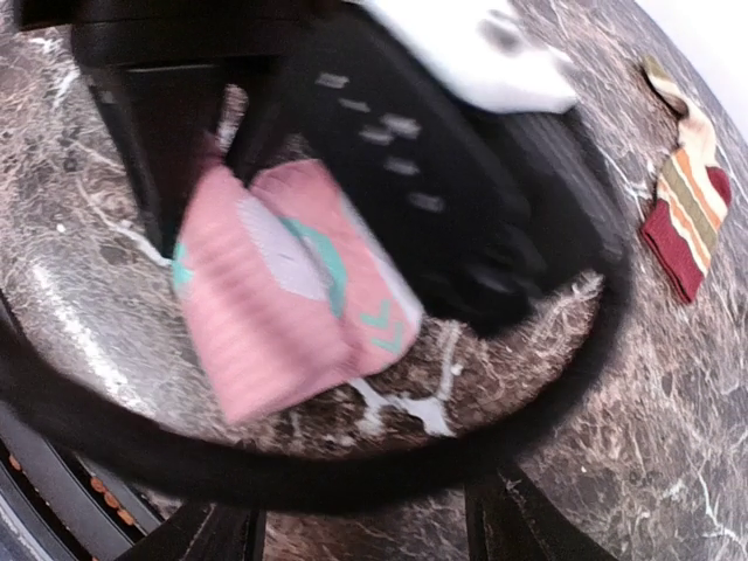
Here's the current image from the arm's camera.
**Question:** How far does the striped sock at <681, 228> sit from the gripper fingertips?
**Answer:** Approx. 30.0 centimetres.

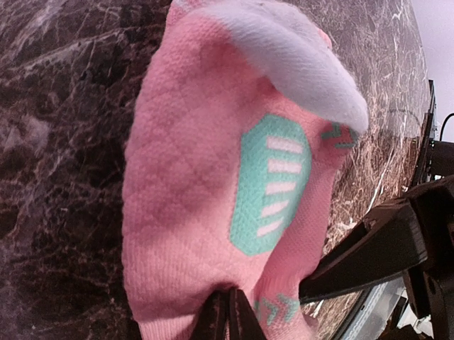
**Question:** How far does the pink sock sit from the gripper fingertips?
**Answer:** Approx. 6.0 centimetres.

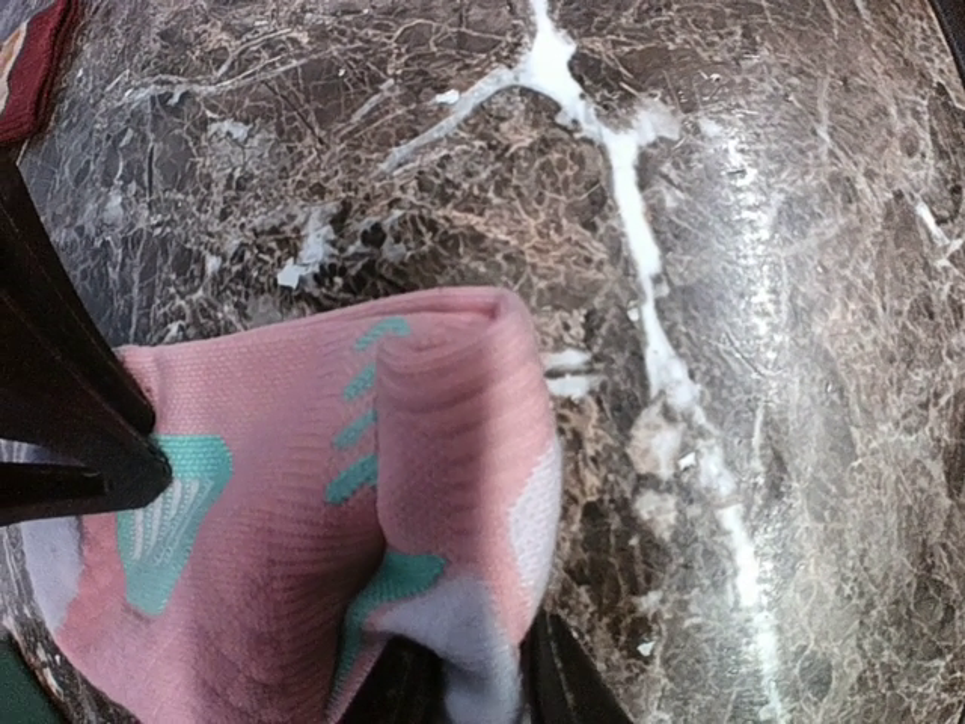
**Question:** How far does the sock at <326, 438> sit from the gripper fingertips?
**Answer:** Approx. 5.0 centimetres.

